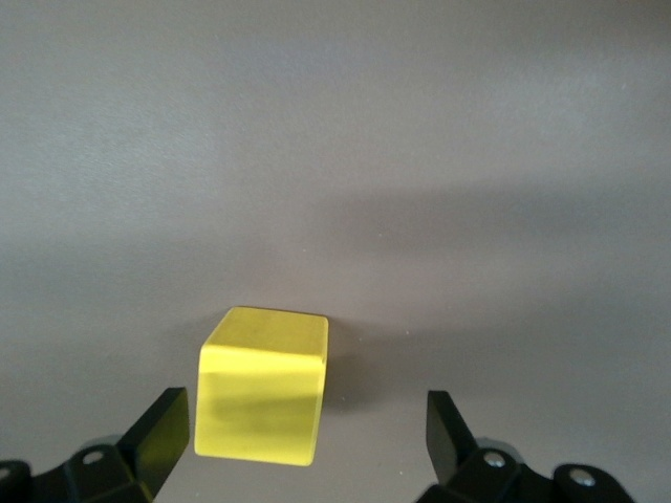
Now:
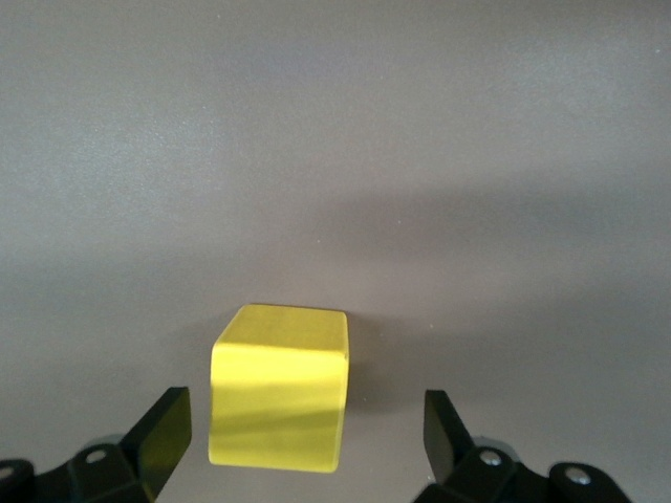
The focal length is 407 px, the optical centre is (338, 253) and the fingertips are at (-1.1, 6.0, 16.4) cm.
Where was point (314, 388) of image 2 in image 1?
[293, 388]
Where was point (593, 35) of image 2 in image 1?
[586, 54]
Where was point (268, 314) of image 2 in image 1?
[255, 318]
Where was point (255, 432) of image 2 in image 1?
[239, 427]
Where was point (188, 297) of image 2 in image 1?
[180, 298]
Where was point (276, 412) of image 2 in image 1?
[258, 409]
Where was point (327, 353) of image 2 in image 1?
[306, 357]
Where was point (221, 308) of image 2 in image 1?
[211, 309]
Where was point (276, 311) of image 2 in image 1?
[262, 315]
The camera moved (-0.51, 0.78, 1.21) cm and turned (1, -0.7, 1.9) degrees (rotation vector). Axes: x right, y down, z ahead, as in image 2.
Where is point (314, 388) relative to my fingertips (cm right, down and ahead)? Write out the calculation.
Match in image 1: (293, 388)
Lens distortion: small
Corrected for the turn = (293, 388) rotated by (-1, 0.7, -1.9) degrees = (302, 397)
Parallax in x = 302 − 314 = -12 px
Pixels from centre = 302 − 338 = -36 px
Depth = (focal length × move right − pixels from centre × move ahead) / parallax = (407 × (-0.51) − (-36) × 1.21) / (-12) = (-207.57 − (-43.56)) / (-12) = -164.01 / (-12) = 13.7 cm
Right of the camera = (x − centre x) × depth / focal length = (314 − 338) × 13.7 / 407 = -0.8 cm
Down from the camera = (y − centre y) × depth / focal length = (388 − 253) × 13.7 / 407 = 4.5 cm
From the fingertips = (right, down, depth) − fingertips = (-0.8, 4.5, 13.7) − (-1.1, 6.0, 16.4) = (0.3, -1.5, -2.7) cm
Would closing now pinch that exact spot? maybe
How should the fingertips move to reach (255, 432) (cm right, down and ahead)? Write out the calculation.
Match in image 1: (239, 427)
Lens distortion: small
Corrected for the turn = (239, 427) rotated by (-1, 0.7, -1.9) degrees = (249, 438)
Parallax in x = 249 − 255 = -6 px, too small to triangulate
Depth ≈ 14.8 cm
Right of the camera = (x − centre x) × depth / focal length = (255 − 338) × 14.8 / 407 = -3.0 cm
Down from the camera = (y − centre y) × depth / focal length = (432 − 253) × 14.8 / 407 = 6.5 cm
From the fingertips = (right, down, depth) − fingertips = (-3.0, 6.5, 14.8) − (-1.1, 6.0, 16.4) = (-1.9, 0.5, -1.6) cm
Would closing now pinch that exact spot? yes
